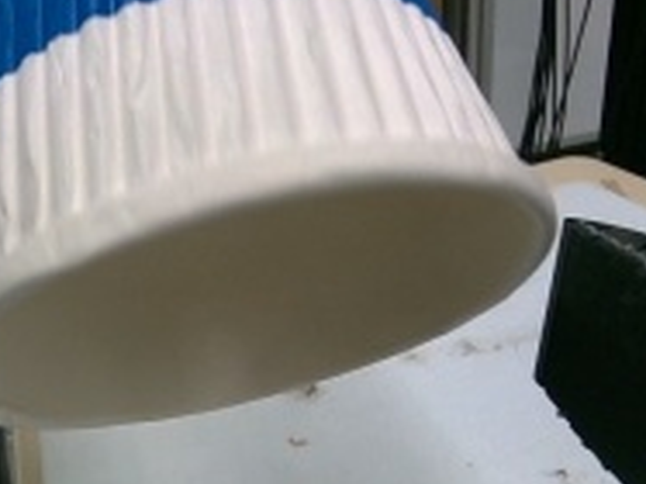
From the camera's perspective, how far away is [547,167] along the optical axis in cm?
78.2

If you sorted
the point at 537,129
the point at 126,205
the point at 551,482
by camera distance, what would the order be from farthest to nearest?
1. the point at 537,129
2. the point at 551,482
3. the point at 126,205

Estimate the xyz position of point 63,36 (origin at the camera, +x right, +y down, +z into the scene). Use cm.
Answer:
(-2.8, -2.2, 7.9)

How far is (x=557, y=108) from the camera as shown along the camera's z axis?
1.461m

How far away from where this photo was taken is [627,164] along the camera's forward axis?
1563mm

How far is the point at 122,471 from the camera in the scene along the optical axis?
1.345ft

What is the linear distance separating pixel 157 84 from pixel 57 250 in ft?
0.062

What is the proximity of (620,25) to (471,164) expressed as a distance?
1.523 meters

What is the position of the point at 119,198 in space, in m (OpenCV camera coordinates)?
(-0.019, -0.004, 0.069)

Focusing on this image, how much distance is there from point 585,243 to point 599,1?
64.90 inches

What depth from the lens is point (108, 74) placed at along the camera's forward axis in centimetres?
7.5

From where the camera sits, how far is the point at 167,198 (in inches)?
2.67

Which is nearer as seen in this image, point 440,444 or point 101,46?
point 101,46

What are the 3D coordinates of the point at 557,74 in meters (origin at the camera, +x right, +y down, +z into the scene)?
(0.402, -0.291, 1.446)

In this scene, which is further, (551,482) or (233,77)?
(551,482)

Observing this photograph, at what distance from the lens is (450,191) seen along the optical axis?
0.272 feet

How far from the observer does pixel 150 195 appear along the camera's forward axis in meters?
0.068

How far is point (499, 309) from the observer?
0.545 metres

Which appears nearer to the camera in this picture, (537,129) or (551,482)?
(551,482)

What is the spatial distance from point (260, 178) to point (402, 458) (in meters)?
0.370

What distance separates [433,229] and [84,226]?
0.143 ft

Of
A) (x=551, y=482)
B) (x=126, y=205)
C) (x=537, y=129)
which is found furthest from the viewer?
(x=537, y=129)

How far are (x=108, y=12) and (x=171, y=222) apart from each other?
0.026 m
